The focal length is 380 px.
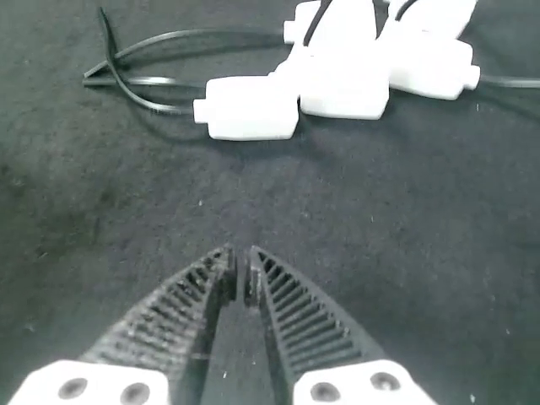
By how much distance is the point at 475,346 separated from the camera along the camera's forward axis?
0.171m

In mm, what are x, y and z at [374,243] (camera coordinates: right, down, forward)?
(54, 23, 189)

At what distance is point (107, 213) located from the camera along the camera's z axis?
0.199 m

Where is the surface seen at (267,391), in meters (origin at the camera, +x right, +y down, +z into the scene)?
(0.001, 0.084, 0.166)

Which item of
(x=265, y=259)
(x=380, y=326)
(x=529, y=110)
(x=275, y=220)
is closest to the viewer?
(x=265, y=259)

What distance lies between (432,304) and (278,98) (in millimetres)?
126

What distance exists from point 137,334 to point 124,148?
14.8 centimetres

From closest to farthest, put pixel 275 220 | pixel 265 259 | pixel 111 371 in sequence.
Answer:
1. pixel 111 371
2. pixel 265 259
3. pixel 275 220

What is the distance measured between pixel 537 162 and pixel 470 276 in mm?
77

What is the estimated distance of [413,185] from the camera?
0.201 meters

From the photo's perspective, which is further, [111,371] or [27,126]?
[27,126]

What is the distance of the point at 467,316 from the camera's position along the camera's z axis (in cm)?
17.5

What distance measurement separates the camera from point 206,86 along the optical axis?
0.227 metres

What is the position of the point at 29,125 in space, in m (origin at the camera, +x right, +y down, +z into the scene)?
(-0.134, -0.041, 0.220)

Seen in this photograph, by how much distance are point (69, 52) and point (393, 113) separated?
20.0cm

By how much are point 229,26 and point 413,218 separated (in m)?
0.162

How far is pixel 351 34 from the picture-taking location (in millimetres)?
225

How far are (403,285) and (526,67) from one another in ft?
0.511

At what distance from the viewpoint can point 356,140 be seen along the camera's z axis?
212 millimetres

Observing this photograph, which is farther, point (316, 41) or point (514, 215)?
point (316, 41)

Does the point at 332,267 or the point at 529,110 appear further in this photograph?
the point at 529,110

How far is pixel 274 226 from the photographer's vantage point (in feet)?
0.636

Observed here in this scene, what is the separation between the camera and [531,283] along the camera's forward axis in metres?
0.180
